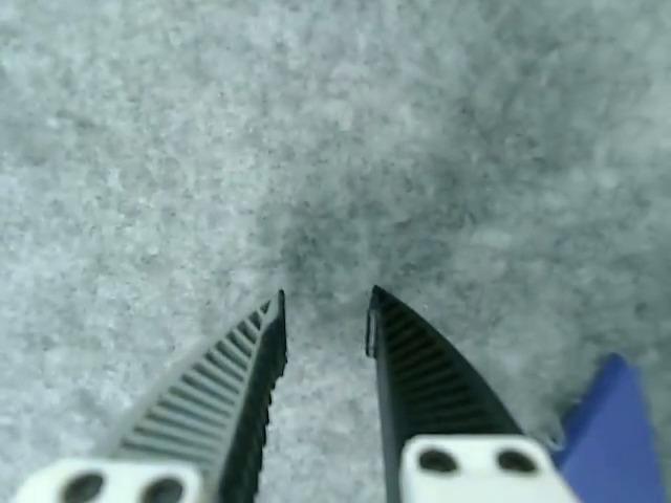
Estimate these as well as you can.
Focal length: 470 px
* **the point at [37, 313] depth:** 0.130m.
* **sensor-to-dark blue triangle @ [613, 430] distance:** 0.116m.
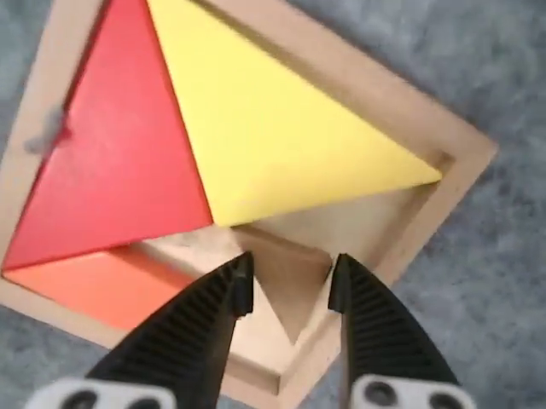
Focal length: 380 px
* **the red triangle @ [112, 163] depth:** 0.113m.
* **sensor-to-yellow triangle @ [273, 137] distance:** 0.111m.
